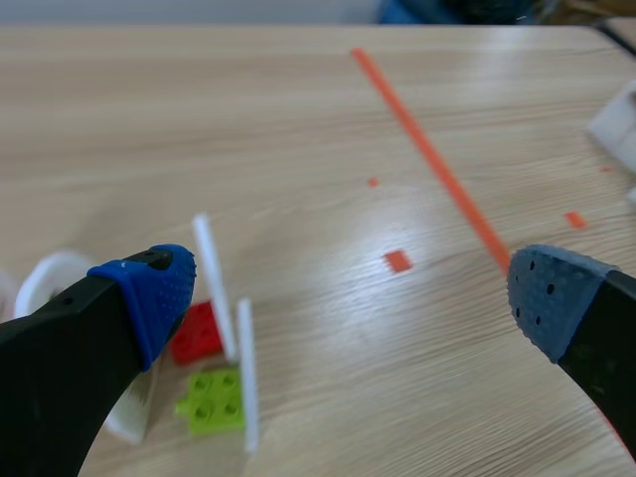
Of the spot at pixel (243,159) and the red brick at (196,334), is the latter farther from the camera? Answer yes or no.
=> No.
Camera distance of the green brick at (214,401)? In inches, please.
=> 9.0 in.
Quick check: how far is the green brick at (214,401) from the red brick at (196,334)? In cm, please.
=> 4.3 cm.
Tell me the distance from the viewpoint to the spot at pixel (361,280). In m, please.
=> 0.305 m.
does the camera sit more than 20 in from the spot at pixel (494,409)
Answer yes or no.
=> No.
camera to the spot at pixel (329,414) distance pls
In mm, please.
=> 246 mm.
